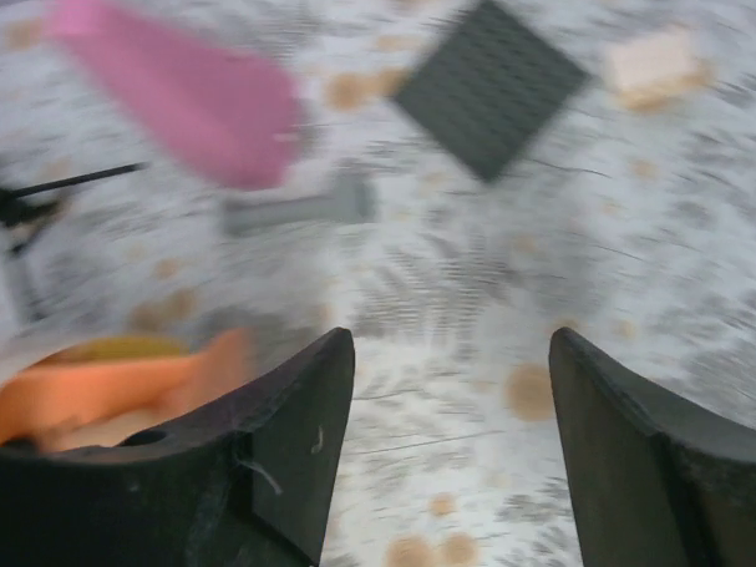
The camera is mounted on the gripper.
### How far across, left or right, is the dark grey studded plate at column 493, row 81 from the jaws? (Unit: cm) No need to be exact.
4 cm right

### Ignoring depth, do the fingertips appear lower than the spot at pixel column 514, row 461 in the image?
no

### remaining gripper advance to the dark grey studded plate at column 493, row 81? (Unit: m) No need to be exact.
0.34 m

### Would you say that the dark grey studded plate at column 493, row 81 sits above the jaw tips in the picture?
yes

